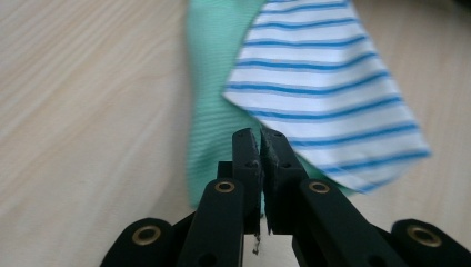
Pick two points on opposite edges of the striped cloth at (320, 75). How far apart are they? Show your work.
Real size ~ 14.7 cm
Opposite edges: (254, 24), (425, 156)
Size in pixels = sqrt((425 - 254)**2 + (156 - 24)**2) = 216 px
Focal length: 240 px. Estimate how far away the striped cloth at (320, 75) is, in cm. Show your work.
Depth = focal length * real size / size in pixels = 240 * 14.7 / 216 = 16.3 cm
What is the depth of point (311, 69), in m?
0.166
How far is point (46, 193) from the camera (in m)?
0.124
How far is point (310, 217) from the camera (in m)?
0.062
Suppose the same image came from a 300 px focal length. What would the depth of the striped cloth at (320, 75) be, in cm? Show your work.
Depth = focal length * real size / size in pixels = 300 * 14.7 / 216 = 20.4 cm
